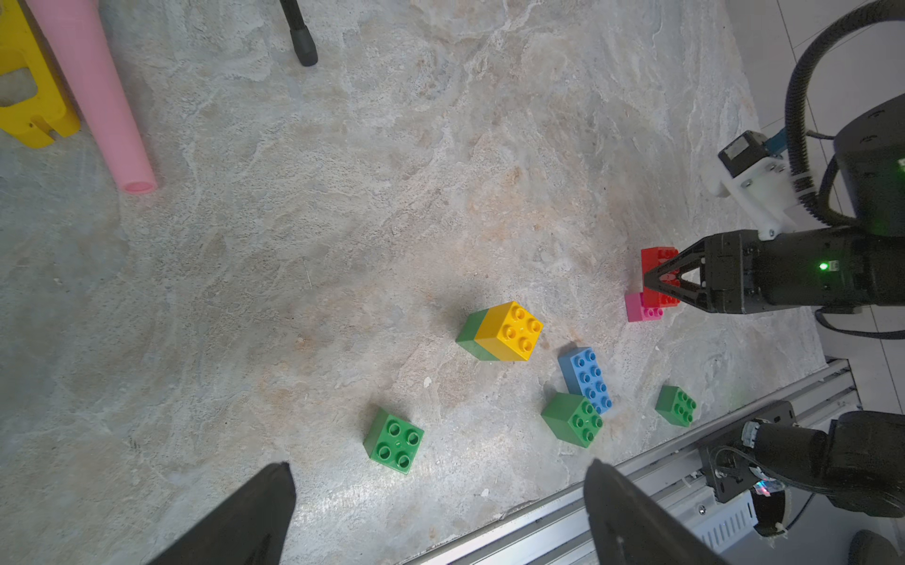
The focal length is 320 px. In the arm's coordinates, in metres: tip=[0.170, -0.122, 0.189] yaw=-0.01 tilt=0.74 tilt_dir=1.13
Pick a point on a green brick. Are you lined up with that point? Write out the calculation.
Green brick: at (394, 438)
Where the gripper would land if lowered straight down: (362, 404)
Gap right in the image: about 0.019 m
Gap up in the image: about -0.019 m
Image right, in the arm's axes = (cos(yaw), sin(yaw)) = (cos(-0.01), sin(-0.01)) = (1.000, -0.010)
Image up, in the arm's axes = (-sin(yaw), cos(yaw)) = (0.010, 1.000)
Move = gap right * image right + gap up * image up = 0.019 * (1.000, -0.010) + (-0.019) * (0.010, 1.000) = (0.019, -0.019) m
New position = tip + move = (0.170, -0.122) + (0.019, -0.019) = (0.189, -0.141) m
Length of the move = sqrt(0.019^2 + (-0.019)^2) = 0.027 m
Lined up (within 0.02 m)? 0.027 >= 0.02, so no
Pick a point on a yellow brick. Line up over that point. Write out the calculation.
Yellow brick: at (510, 328)
Where the gripper would land if lowered straight down: (362, 404)
Gap right in the image: about 0.094 m
Gap up in the image: about 0.054 m
Image right, in the arm's axes = (cos(yaw), sin(yaw)) = (cos(-0.01), sin(-0.01)) = (1.000, -0.010)
Image up, in the arm's axes = (-sin(yaw), cos(yaw)) = (0.010, 1.000)
Move = gap right * image right + gap up * image up = 0.094 * (1.000, -0.010) + 0.054 * (0.010, 1.000) = (0.095, 0.053) m
New position = tip + move = (0.170, -0.122) + (0.095, 0.053) = (0.265, -0.069) m
Length of the move = sqrt(0.095^2 + 0.053^2) = 0.109 m
Already lined up (within 0.02 m)? 0.109 >= 0.02, so no
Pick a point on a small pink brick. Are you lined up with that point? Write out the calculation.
Small pink brick: at (639, 314)
Where the gripper would land if lowered straight down: (362, 404)
Gap right in the image: about 0.309 m
Gap up in the image: about 0.081 m
Image right, in the arm's axes = (cos(yaw), sin(yaw)) = (cos(-0.01), sin(-0.01)) = (1.000, -0.010)
Image up, in the arm's axes = (-sin(yaw), cos(yaw)) = (0.010, 1.000)
Move = gap right * image right + gap up * image up = 0.309 * (1.000, -0.010) + 0.081 * (0.010, 1.000) = (0.310, 0.078) m
New position = tip + move = (0.170, -0.122) + (0.310, 0.078) = (0.480, -0.044) m
Length of the move = sqrt(0.310^2 + 0.078^2) = 0.320 m
Lined up (within 0.02 m)? 0.320 >= 0.02, so no
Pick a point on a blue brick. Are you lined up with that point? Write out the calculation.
Blue brick: at (582, 373)
Where the gripper would land if lowered straight down: (362, 404)
Gap right in the image: about 0.214 m
Gap up in the image: about 0.021 m
Image right, in the arm's axes = (cos(yaw), sin(yaw)) = (cos(-0.01), sin(-0.01)) = (1.000, -0.010)
Image up, in the arm's axes = (-sin(yaw), cos(yaw)) = (0.010, 1.000)
Move = gap right * image right + gap up * image up = 0.214 * (1.000, -0.010) + 0.021 * (0.010, 1.000) = (0.214, 0.019) m
New position = tip + move = (0.170, -0.122) + (0.214, 0.019) = (0.384, -0.103) m
Length of the move = sqrt(0.214^2 + 0.019^2) = 0.215 m
Lined up (within 0.02 m)? 0.215 >= 0.02, so no
